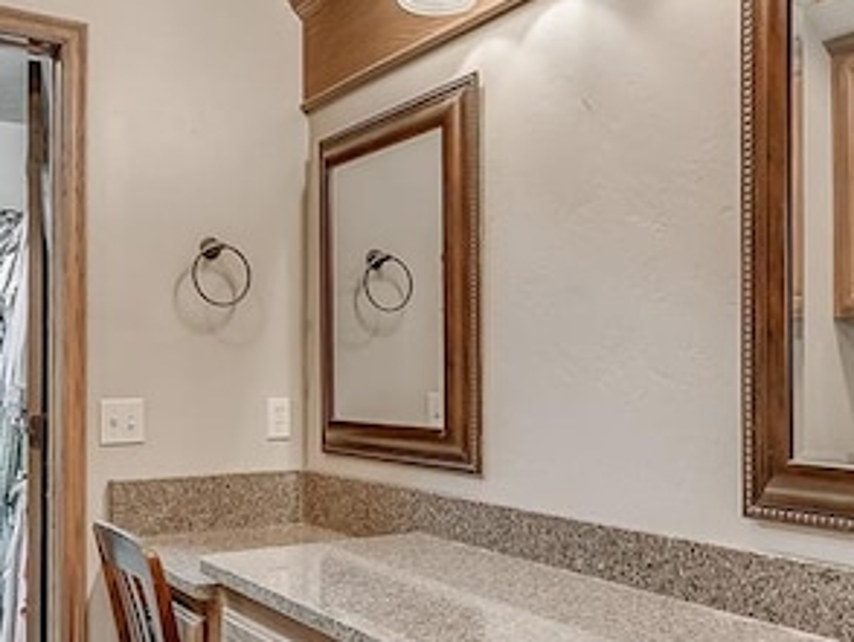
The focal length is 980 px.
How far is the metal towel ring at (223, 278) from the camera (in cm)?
266.6
